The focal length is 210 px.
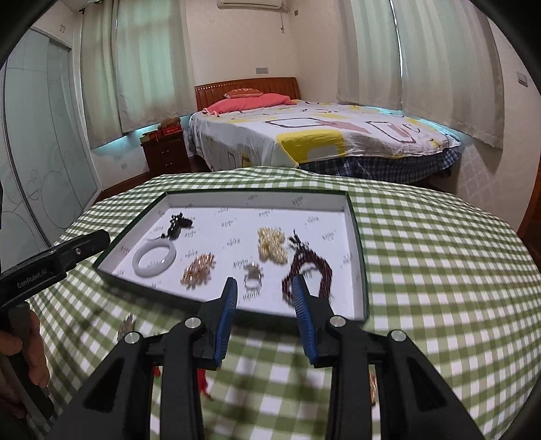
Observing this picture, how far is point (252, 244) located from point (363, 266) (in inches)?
5.72

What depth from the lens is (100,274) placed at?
0.21 metres

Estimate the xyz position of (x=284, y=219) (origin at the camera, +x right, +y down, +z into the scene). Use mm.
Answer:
(30, -19, 306)

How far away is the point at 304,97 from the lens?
231.9cm

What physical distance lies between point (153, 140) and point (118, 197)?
1641 mm

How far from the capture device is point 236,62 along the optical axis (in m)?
1.91

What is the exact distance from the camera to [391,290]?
0.19 metres

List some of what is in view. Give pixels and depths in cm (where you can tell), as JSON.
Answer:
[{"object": "checked tablecloth", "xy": [440, 271], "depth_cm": 18.8}, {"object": "ring", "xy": [253, 276]}, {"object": "pearl string", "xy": [272, 244]}, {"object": "shallow white tray", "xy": [358, 244], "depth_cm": 20.2}]

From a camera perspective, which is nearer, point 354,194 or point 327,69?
point 354,194

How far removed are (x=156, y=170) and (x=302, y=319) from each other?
2269 mm

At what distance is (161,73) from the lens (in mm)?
1580

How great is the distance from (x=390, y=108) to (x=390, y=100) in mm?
73

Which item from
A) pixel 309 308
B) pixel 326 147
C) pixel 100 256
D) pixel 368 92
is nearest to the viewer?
pixel 309 308

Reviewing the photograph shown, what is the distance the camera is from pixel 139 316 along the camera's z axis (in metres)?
0.19

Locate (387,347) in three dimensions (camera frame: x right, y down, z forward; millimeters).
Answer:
(48, 45, 61)

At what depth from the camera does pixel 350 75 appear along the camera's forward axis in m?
1.43

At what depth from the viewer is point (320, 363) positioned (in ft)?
0.21

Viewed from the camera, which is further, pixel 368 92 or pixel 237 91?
pixel 237 91
